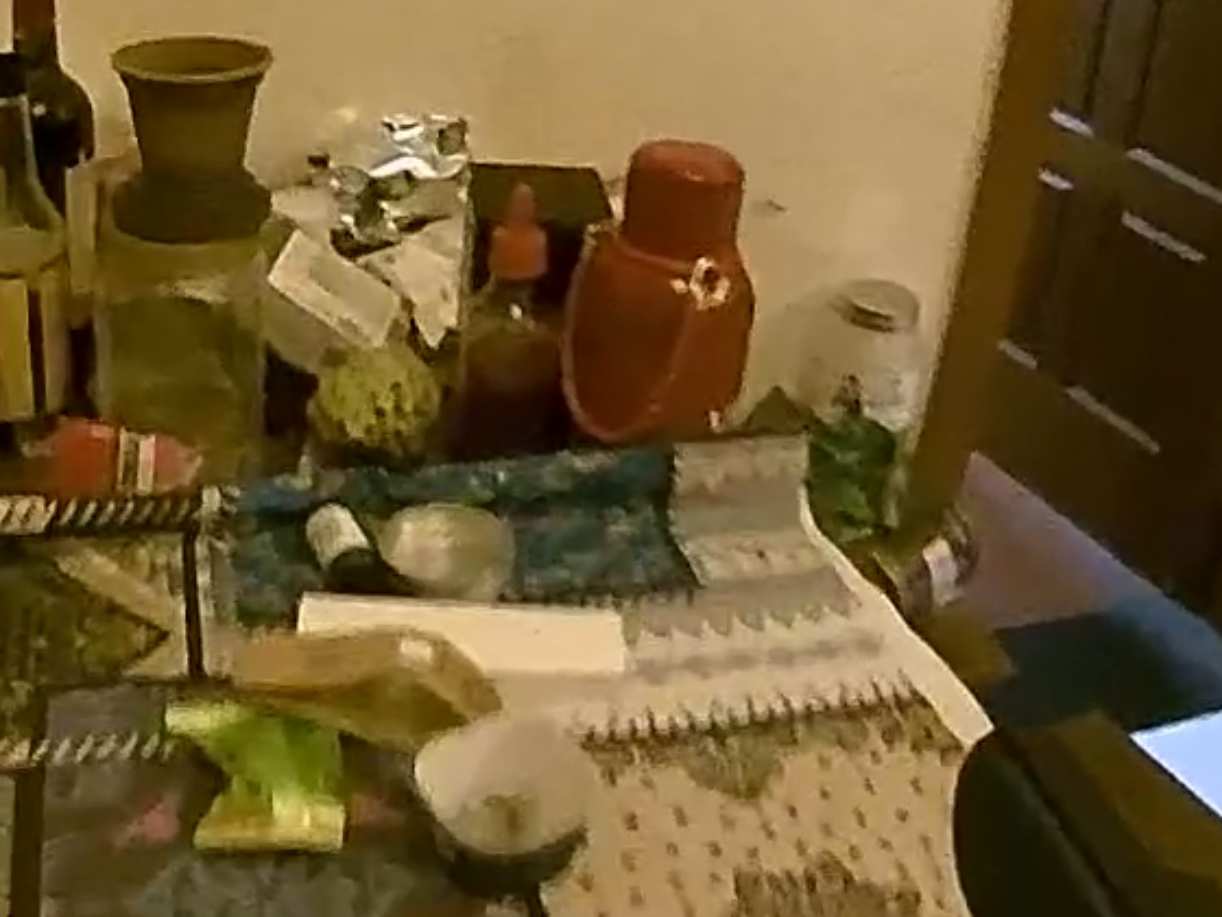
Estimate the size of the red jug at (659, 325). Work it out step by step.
True span ≈ 16.1 cm
Opposite edges: (659, 140), (659, 439)
Span in pixels = 439 − 140 = 299 px
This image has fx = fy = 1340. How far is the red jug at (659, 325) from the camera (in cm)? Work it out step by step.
Distance from the camera = focal length × true span / span in pixels = 1340 × 16.1 / 299 = 72.2 cm
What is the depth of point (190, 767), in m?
0.557
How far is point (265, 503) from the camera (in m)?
0.702
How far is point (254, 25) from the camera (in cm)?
94.1
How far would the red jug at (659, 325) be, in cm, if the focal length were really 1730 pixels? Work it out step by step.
Distance from the camera = focal length × true span / span in pixels = 1730 × 16.1 / 299 = 93.2 cm
